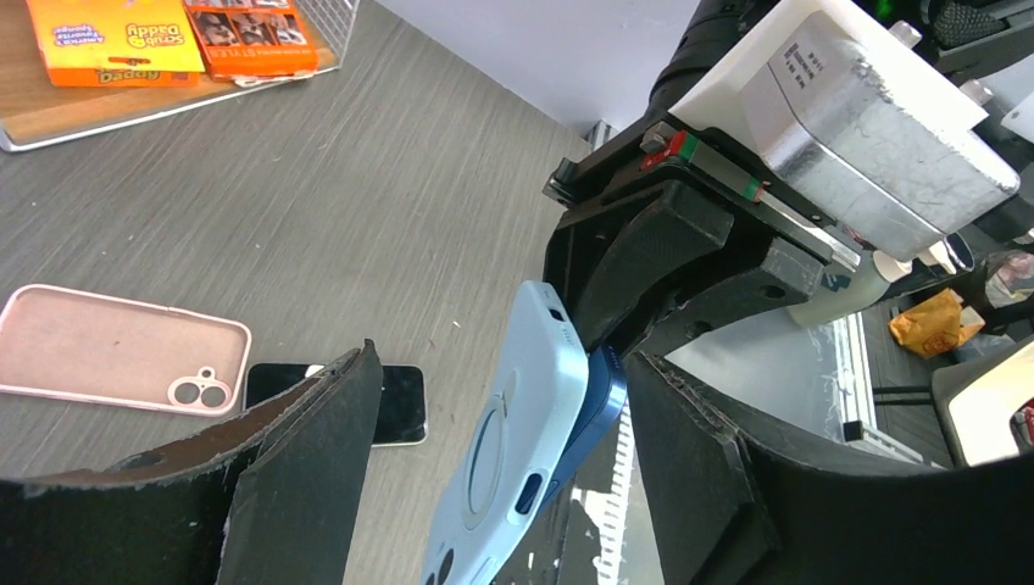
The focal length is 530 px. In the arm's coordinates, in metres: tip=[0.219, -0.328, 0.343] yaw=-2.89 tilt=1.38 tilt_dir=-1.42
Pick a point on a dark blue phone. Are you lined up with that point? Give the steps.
Dark blue phone: at (609, 383)
Going straight down, the gripper lands at: (314, 491)
Offset right in the image ≈ 0.044 m
Offset up in the image ≈ 0.003 m
Image right, in the arm's axes = (cos(yaw), sin(yaw)) = (cos(-2.89), sin(-2.89)) = (-0.969, -0.249)
Image up, in the arm's axes = (-sin(yaw), cos(yaw)) = (0.249, -0.969)
Move = offset right · image right + offset up · image up = 0.044 · (-0.969, -0.249) + 0.003 · (0.249, -0.969) = (-0.042, -0.014) m
Target = tip + move = (0.219, -0.328) + (-0.042, -0.014) = (0.177, -0.342) m
Distance to move = √((-0.042)² + (-0.014)²) = 0.044 m
Lined up (within 0.02 m)? 0.044 ≥ 0.02, so no
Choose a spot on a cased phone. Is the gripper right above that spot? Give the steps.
Cased phone: at (489, 502)
Going straight down, the gripper lands at: (314, 491)
Offset right in the image ≈ 0.028 m
Offset up in the image ≈ -0.030 m
Image right, in the arm's axes = (cos(yaw), sin(yaw)) = (cos(-2.89), sin(-2.89)) = (-0.969, -0.249)
Image up, in the arm's axes = (-sin(yaw), cos(yaw)) = (0.249, -0.969)
Move = offset right · image right + offset up · image up = 0.028 · (-0.969, -0.249) + (-0.030) · (0.249, -0.969) = (-0.035, 0.022) m
Target = tip + move = (0.219, -0.328) + (-0.035, 0.022) = (0.184, -0.306) m
Distance to move = √((-0.035)² + 0.022²) = 0.041 m
Lined up (within 0.02 m)? 0.041 ≥ 0.02, so no
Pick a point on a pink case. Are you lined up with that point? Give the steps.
Pink case: at (95, 347)
Going straight down, the gripper lands at: (314, 491)
Offset right in the image ≈ -0.166 m
Offset up in the image ≈ 0.087 m
Image right, in the arm's axes = (cos(yaw), sin(yaw)) = (cos(-2.89), sin(-2.89)) = (-0.969, -0.249)
Image up, in the arm's axes = (-sin(yaw), cos(yaw)) = (0.249, -0.969)
Move = offset right · image right + offset up · image up = -0.166 · (-0.969, -0.249) + 0.087 · (0.249, -0.969) = (0.183, -0.043) m
Target = tip + move = (0.219, -0.328) + (0.183, -0.043) = (0.402, -0.371) m
Distance to move = √(0.183² + (-0.043)²) = 0.188 m
Lined up (within 0.02 m)? 0.188 ≥ 0.02, so no
